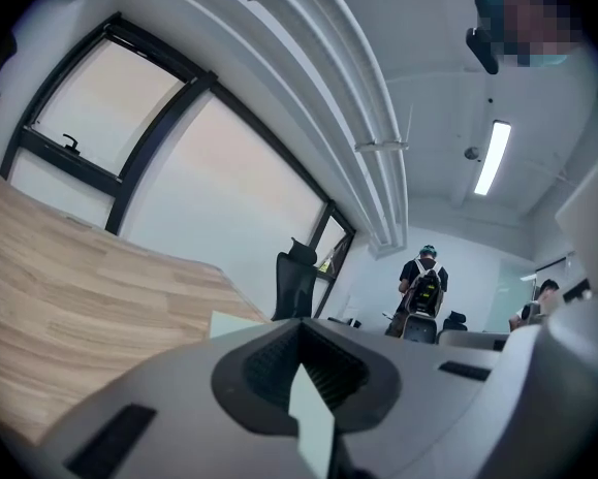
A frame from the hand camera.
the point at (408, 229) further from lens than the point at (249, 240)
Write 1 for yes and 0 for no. 1
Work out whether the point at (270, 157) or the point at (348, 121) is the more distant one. The point at (270, 157)
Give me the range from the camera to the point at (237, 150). About 926 millimeters
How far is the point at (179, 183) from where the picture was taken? About 739 millimeters
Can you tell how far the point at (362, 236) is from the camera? About 2162 millimeters
